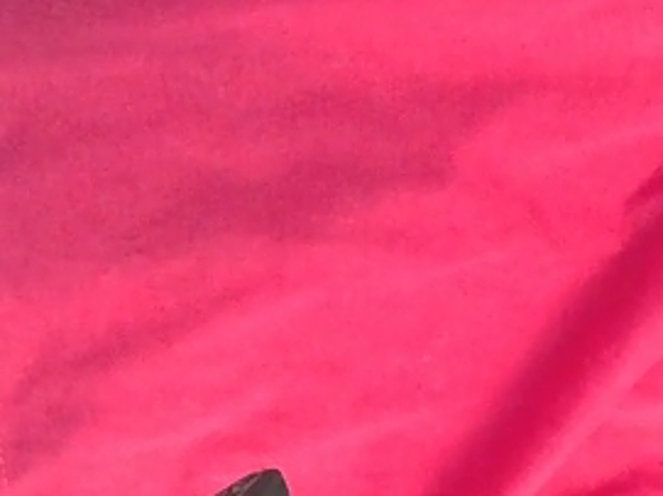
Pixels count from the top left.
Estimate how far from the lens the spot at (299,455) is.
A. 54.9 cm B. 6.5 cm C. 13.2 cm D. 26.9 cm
D. 26.9 cm
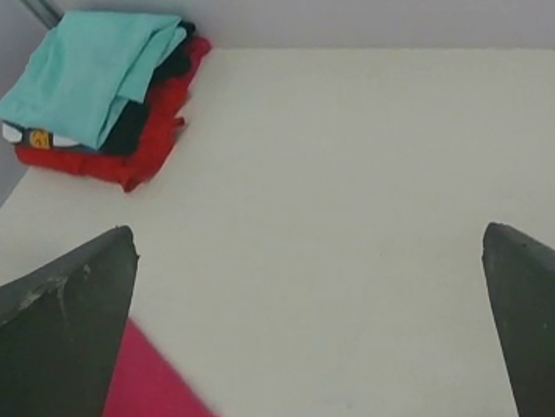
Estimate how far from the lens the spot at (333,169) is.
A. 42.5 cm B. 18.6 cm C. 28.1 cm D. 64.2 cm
D. 64.2 cm
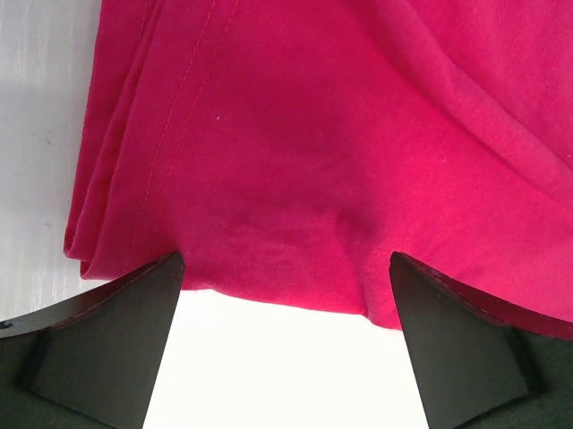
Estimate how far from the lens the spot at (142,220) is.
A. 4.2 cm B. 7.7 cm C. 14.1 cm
C. 14.1 cm
